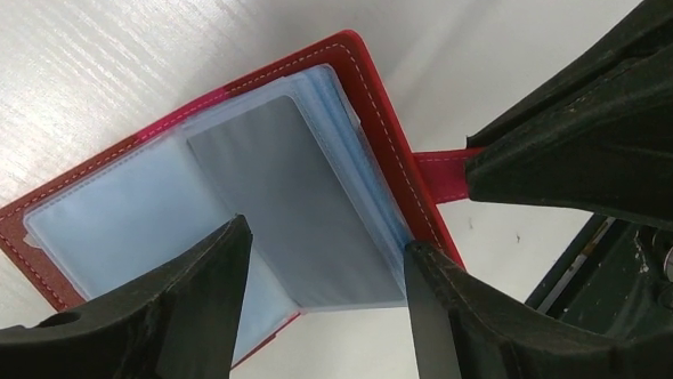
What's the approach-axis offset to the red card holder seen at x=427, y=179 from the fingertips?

approx. 0.010 meters

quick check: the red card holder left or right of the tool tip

right

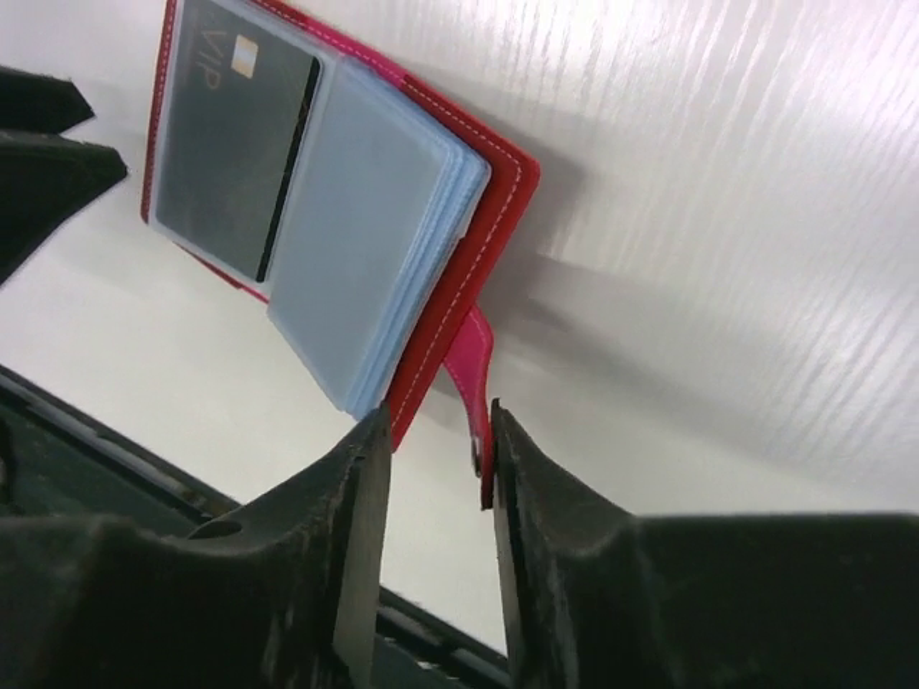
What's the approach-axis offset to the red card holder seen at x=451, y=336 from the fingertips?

approx. 0.029 meters

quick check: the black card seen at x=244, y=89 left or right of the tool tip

left

